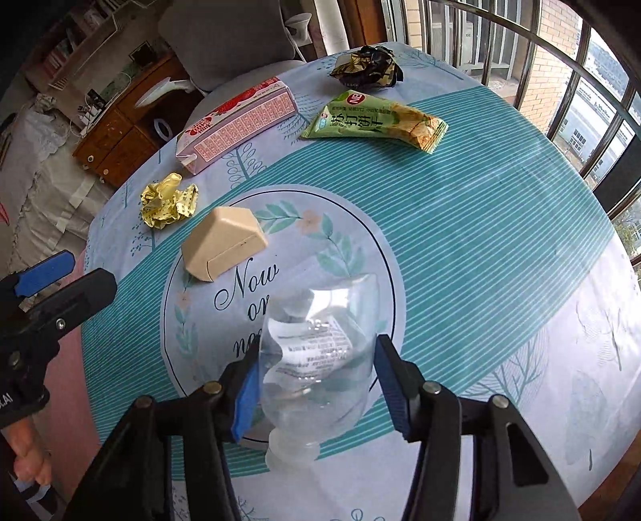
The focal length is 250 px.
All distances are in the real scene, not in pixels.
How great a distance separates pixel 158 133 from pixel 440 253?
1327mm

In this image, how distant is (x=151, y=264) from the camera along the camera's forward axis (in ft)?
0.697

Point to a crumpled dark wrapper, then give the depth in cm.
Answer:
(369, 66), 17.9 cm

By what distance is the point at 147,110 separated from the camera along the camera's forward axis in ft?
2.300

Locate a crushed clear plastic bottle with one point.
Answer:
(317, 361)

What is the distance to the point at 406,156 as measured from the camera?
178 millimetres

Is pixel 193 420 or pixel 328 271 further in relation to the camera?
pixel 328 271

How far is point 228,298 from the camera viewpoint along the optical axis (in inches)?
6.95

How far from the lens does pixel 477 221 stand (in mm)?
147

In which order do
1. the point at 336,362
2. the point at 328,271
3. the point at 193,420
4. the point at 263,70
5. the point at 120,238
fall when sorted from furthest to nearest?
the point at 263,70
the point at 120,238
the point at 328,271
the point at 336,362
the point at 193,420

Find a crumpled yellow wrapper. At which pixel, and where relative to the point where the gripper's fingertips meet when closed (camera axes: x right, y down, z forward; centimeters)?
(170, 200), offset (-14.3, -10.6, 6.2)

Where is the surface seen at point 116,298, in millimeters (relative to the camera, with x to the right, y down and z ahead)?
(-248, 29, 218)

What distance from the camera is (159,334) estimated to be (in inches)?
7.29

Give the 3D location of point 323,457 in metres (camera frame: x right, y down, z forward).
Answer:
(0.001, 0.118, 0.126)

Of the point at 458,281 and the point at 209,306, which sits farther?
the point at 209,306

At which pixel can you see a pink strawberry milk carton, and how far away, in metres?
(236,124), 0.207 metres

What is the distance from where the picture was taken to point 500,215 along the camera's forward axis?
0.143m

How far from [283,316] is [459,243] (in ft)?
0.406

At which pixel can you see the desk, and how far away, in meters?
[501,225], 0.141 meters

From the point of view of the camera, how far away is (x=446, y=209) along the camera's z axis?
0.156 metres

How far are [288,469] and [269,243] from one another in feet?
0.547

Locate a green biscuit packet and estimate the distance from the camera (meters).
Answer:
(373, 120), 0.186 meters

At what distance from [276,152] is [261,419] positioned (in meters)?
0.228
